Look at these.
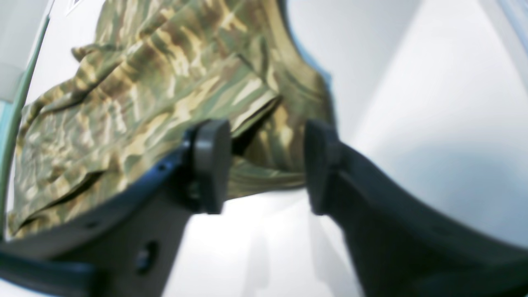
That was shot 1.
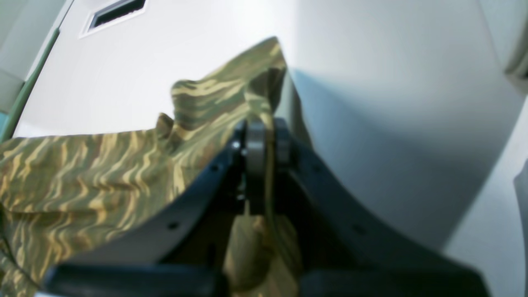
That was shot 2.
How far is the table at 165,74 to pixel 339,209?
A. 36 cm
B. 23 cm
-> A
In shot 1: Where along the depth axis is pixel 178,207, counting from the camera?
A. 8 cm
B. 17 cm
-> A
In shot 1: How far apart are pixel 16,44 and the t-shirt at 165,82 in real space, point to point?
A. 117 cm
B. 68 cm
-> B
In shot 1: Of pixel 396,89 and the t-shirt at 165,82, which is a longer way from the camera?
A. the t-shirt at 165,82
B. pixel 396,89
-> A
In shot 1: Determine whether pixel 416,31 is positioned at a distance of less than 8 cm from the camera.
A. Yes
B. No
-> B
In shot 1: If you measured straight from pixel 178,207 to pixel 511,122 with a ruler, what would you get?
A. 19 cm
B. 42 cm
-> A
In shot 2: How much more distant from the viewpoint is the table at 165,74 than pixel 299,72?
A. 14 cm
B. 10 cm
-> B
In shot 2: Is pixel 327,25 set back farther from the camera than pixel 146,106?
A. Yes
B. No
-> B
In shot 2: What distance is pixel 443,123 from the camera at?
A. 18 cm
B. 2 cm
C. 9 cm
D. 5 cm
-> A
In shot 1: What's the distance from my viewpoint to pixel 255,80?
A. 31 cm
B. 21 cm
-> B
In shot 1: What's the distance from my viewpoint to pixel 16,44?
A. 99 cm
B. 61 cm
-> B
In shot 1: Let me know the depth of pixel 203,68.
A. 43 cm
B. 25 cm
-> B
